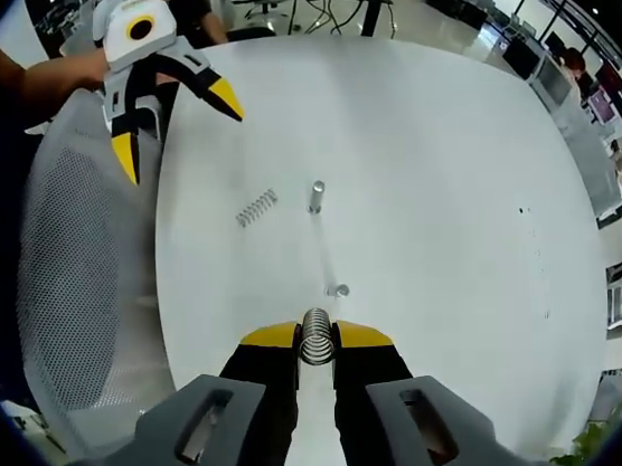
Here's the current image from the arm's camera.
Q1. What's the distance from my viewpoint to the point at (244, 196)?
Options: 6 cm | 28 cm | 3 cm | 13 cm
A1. 28 cm

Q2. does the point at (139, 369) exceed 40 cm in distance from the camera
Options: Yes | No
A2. No

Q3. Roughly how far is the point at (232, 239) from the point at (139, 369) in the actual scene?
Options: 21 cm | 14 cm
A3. 21 cm

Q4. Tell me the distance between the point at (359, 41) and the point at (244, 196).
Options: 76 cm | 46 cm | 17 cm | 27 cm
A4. 46 cm

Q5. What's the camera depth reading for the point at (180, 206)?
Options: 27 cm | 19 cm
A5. 27 cm

